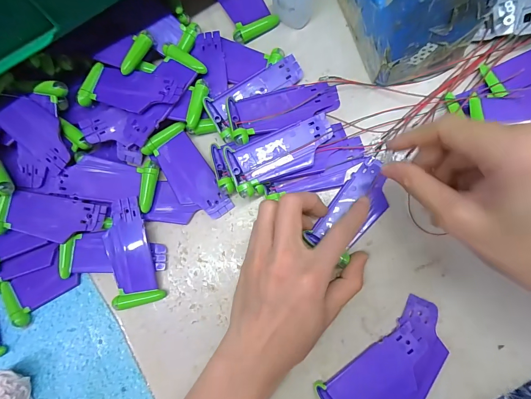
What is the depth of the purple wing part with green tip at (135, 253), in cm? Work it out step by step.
Opposite edges: (114, 201), (142, 305)
Real size: about 9.2 cm
Apparent size = sqrt((142 - 114)^2 + (305 - 201)^2) = 108 px
Focal length: about 290 px
Depth = focal length * real size / apparent size = 290 * 9.2 / 108 = 24.7 cm
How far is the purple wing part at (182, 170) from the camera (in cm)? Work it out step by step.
Opposite edges: (161, 130), (214, 218)
Real size: about 8.9 cm
Apparent size = sqrt((214 - 161)^2 + (218 - 130)^2) = 103 px
Depth = focal length * real size / apparent size = 290 * 8.9 / 103 = 25.1 cm
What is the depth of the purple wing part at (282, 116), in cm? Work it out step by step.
Opposite edges: (229, 123), (339, 100)
Real size: about 9.5 cm
Apparent size = sqrt((339 - 229)^2 + (123 - 100)^2) = 112 px
Depth = focal length * real size / apparent size = 290 * 9.5 / 112 = 24.6 cm
